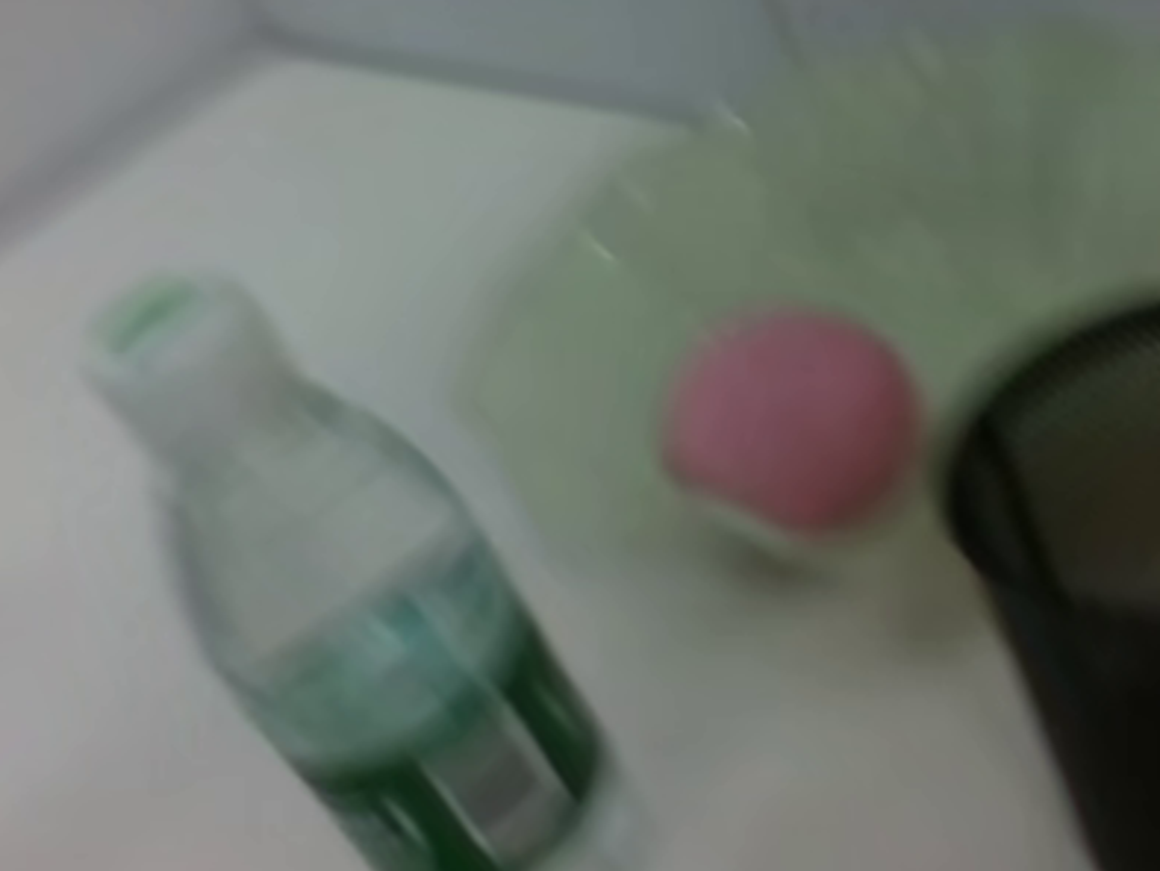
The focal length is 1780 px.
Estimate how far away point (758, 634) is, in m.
0.457
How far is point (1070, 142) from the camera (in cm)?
51.1
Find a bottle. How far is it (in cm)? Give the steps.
Location: (372, 660)
Edge pixels: (208, 661), (457, 494)
Span in the image = sqrt((457 - 208)^2 + (661 - 494)^2) = 300 px
True span: about 5.8 cm
Distance from the camera = focal length * true span / span in the image = 1780 * 5.8 / 300 = 34.4 cm
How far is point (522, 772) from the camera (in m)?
0.367
